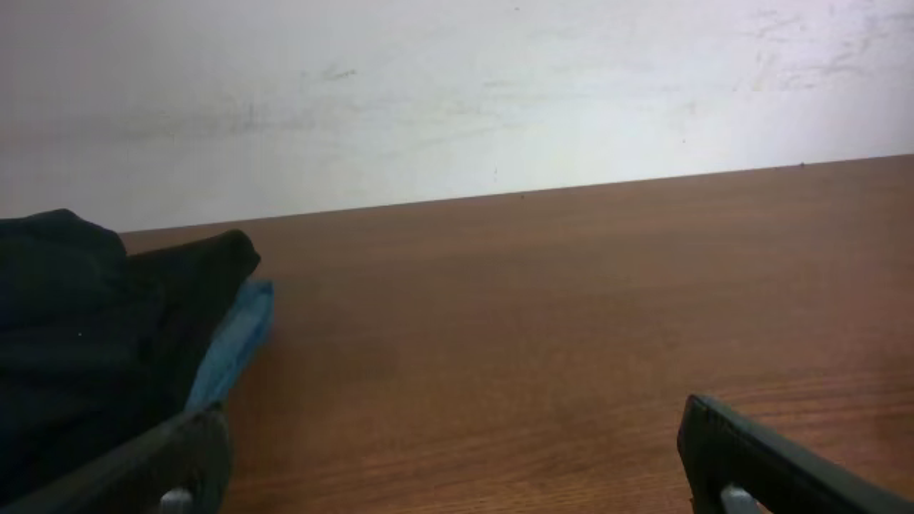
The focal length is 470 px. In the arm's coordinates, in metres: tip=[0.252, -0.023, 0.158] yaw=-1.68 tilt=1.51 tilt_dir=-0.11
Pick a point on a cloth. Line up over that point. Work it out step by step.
Cloth: pixel (239, 337)
Where the gripper would land: below the picture
Offset right in the picture ~ -0.176 m
Offset up in the picture ~ 0.215 m
Picture right, in the arm's axes = (cos(yaw), sin(yaw)) = (cos(-1.68), sin(-1.68)) = (-0.109, -0.994)
Picture up, in the arm's axes = (-sin(yaw), cos(yaw)) = (0.994, -0.109)
Move = offset right * picture right + offset up * picture up = -0.176 * (-0.109, -0.994) + 0.215 * (0.994, -0.109) = (0.233, 0.152) m
New position = tip + move = (0.252, -0.023) + (0.233, 0.152) = (0.485, 0.129) m
Length of the move = sqrt(0.233**2 + 0.152**2) = 0.278 m
Already lined up (within 0.02 m)? 0.278 >= 0.02, so no
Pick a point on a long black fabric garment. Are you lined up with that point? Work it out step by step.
Long black fabric garment: pixel (112, 314)
Where the gripper would land: below the picture
Offset right in the picture ~ -0.156 m
Offset up in the picture ~ 0.100 m
Picture right, in the arm's axes = (cos(yaw), sin(yaw)) = (cos(-1.68), sin(-1.68)) = (-0.109, -0.994)
Picture up, in the arm's axes = (-sin(yaw), cos(yaw)) = (0.994, -0.109)
Move = offset right * picture right + offset up * picture up = -0.156 * (-0.109, -0.994) + 0.100 * (0.994, -0.109) = (0.116, 0.144) m
New position = tip + move = (0.252, -0.023) + (0.116, 0.144) = (0.368, 0.121) m
Length of the move = sqrt(0.116**2 + 0.144**2) = 0.185 m
Lined up (within 0.02 m)? 0.185 >= 0.02, so no
